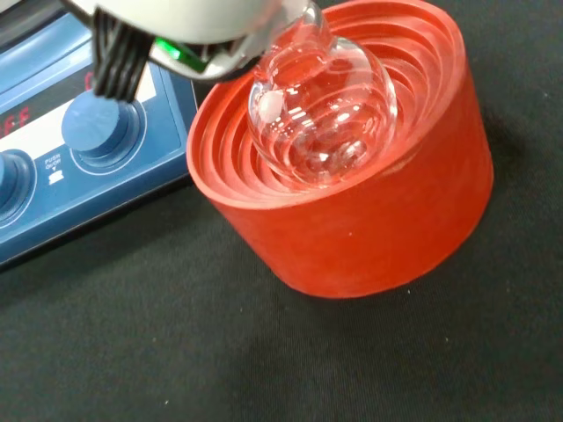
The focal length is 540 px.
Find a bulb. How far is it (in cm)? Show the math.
Position in the image: (323, 100)
Edge pixels: (265, 159), (370, 53)
Span in pixels = sqrt((370 - 265)^2 + (159 - 53)^2) = 149 px
Physical span ≈ 4.7 cm
Distance from the camera = focal length * physical span / span in pixels = 540 * 4.7 / 149 = 17.0 cm
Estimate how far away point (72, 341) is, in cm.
22.2
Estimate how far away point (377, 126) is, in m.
0.17
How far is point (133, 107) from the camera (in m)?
0.24
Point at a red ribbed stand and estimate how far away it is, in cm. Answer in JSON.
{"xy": [361, 236], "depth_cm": 15.3}
